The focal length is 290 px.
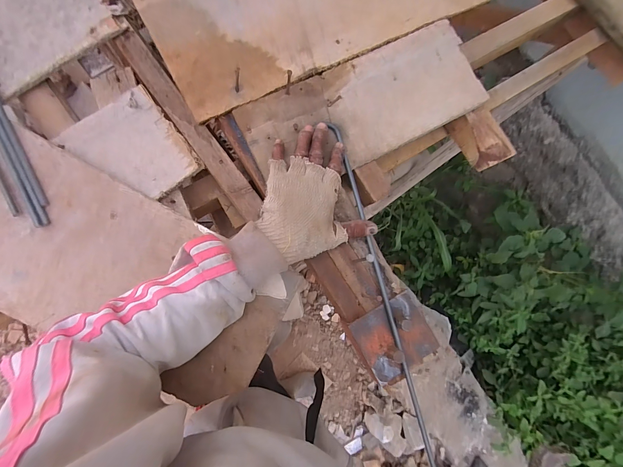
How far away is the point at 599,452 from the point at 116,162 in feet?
7.72

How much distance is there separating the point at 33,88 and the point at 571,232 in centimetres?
172.4

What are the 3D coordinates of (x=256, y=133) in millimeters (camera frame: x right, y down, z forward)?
(-76, -140, 406)

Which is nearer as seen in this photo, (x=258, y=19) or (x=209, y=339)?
(x=209, y=339)

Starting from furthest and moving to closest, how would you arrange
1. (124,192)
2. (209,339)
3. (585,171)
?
(585,171) → (124,192) → (209,339)

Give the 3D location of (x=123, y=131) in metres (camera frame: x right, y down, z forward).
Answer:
(-0.255, -0.140, 0.397)

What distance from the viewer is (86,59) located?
1.320 ft

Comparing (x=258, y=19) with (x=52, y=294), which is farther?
(x=258, y=19)

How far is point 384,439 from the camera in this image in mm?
1247

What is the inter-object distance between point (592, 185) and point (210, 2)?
1.44 m

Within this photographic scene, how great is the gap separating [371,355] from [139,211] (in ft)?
1.18

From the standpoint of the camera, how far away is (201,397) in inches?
14.27

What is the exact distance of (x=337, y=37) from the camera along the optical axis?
435 millimetres

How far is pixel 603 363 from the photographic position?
138.8 cm

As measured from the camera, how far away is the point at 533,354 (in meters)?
1.58

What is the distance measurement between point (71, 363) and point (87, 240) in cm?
20.0

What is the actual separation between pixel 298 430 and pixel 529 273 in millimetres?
1183

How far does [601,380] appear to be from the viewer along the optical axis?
4.701 ft

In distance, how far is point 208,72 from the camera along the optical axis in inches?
16.04

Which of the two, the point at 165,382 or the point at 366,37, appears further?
the point at 366,37

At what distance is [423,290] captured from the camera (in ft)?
5.83

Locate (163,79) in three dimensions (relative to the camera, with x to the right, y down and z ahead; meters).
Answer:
(-0.207, -0.217, 0.409)

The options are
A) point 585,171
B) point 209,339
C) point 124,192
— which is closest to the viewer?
point 209,339
